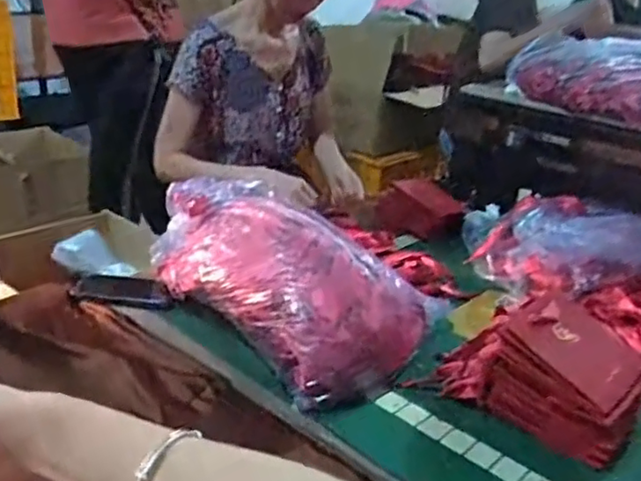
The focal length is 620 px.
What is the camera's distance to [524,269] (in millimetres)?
1181

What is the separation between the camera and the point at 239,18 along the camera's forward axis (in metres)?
1.381

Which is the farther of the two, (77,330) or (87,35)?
(87,35)

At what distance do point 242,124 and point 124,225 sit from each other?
17.23 inches

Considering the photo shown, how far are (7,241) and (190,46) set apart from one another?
658 millimetres

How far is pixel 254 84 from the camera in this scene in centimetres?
137.4

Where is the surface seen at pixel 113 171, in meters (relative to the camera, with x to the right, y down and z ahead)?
(-0.625, -0.209, 1.845)

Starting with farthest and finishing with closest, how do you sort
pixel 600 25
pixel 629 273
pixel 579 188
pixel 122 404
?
pixel 600 25
pixel 579 188
pixel 629 273
pixel 122 404

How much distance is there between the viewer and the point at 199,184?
1001 millimetres

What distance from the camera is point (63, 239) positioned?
59.29 inches

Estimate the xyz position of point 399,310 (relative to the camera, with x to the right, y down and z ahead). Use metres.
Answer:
(0.102, 0.091, 0.816)

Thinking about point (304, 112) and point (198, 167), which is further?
point (304, 112)

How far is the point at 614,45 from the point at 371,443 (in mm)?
1124

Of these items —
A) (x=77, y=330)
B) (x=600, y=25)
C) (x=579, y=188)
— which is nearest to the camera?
(x=77, y=330)

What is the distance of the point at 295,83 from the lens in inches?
57.90

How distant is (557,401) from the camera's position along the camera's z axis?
718 millimetres

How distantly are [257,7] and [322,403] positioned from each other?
0.948m

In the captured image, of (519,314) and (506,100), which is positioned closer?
(519,314)

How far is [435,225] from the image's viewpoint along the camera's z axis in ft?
4.199

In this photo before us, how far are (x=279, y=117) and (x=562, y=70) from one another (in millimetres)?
630

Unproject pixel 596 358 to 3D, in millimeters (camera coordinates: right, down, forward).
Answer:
(327, 140, 761)

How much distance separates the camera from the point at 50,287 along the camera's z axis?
3.192 ft

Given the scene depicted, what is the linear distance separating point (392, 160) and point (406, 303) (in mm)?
1533
